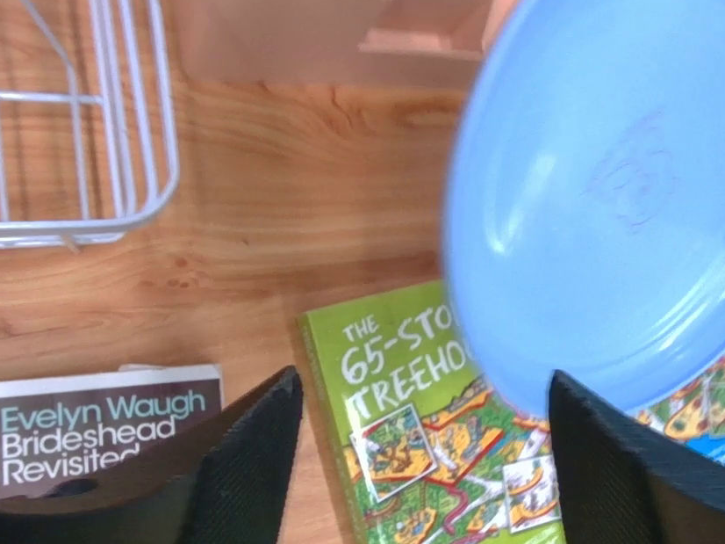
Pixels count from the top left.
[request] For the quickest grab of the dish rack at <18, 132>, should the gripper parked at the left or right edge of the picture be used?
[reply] Left
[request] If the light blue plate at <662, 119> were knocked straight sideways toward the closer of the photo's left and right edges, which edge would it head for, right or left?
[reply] Right
